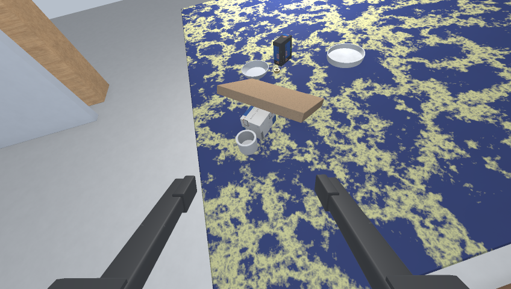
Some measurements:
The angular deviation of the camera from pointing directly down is 36 degrees.
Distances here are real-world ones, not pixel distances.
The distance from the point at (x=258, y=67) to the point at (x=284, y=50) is 7.4 centimetres.
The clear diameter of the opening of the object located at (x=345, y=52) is 8.1 centimetres.
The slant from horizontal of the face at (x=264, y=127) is 90 degrees.
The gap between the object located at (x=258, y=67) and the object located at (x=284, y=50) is 2.4 centimetres.
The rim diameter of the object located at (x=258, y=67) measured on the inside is 6.5 centimetres.
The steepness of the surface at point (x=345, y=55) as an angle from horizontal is 0 degrees.
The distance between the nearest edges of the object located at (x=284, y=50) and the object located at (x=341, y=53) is 8.6 centimetres.
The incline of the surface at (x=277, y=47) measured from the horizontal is 90 degrees.
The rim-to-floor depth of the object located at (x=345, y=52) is 1.1 centimetres.
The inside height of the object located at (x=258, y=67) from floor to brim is 1.4 centimetres.
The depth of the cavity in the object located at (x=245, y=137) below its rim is 2.5 centimetres.
